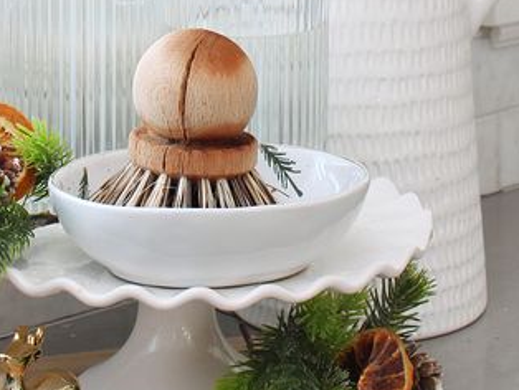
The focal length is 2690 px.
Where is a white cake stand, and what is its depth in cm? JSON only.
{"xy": [190, 321], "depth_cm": 122.1}
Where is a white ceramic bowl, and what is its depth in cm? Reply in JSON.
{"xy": [212, 227], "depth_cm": 114.2}
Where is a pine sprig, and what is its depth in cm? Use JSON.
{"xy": [313, 362], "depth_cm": 119.8}
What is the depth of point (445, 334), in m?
1.374
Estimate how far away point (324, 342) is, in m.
1.202
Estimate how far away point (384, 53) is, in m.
1.353
